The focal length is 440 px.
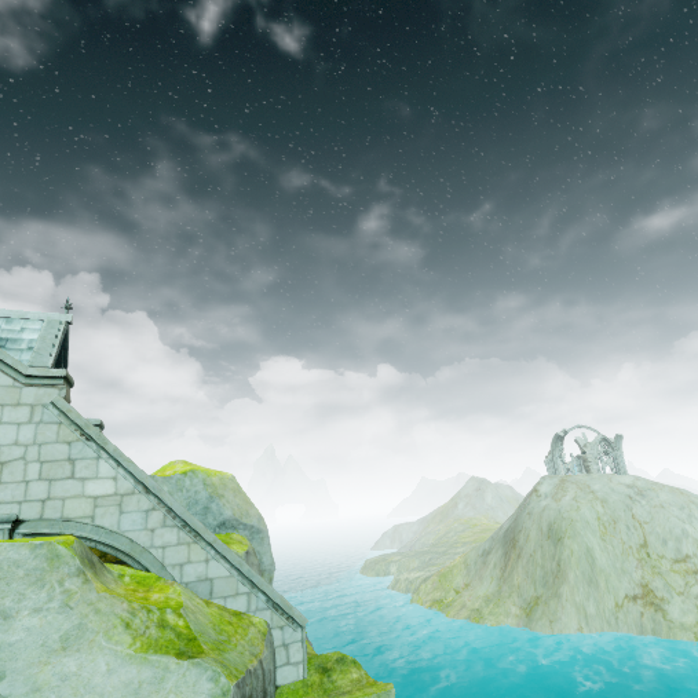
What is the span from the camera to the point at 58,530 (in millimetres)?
8910

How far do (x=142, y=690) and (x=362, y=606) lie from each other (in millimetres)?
47179

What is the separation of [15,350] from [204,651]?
17.7 m

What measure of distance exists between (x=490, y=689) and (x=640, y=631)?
8646 millimetres

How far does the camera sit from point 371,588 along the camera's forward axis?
1977 inches

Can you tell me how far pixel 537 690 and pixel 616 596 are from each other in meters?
6.80

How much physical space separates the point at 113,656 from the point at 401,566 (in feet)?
166

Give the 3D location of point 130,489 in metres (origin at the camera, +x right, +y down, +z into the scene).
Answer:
(-4.55, 3.01, 9.50)

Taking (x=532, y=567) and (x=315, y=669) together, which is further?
(x=532, y=567)

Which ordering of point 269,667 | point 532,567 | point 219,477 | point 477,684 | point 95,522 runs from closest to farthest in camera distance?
1. point 269,667
2. point 95,522
3. point 219,477
4. point 477,684
5. point 532,567

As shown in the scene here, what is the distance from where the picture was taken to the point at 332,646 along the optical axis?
33687 mm

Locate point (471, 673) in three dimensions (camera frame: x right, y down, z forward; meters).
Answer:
(7.09, 18.73, 23.65)

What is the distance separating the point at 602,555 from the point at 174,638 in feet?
86.7

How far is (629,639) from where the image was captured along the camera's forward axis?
21.8 metres

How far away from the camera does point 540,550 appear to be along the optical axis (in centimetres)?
2716

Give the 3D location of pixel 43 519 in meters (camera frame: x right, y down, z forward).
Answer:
(-5.88, 3.37, 8.87)

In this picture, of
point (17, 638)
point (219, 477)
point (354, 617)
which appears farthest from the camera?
point (354, 617)

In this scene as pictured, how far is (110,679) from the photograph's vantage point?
20.0ft

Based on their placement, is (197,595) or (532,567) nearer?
(197,595)

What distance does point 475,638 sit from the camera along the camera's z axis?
25.6 metres

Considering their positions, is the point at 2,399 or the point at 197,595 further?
the point at 2,399

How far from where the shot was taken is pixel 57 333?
67.4ft

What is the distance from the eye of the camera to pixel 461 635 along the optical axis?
26.6 metres
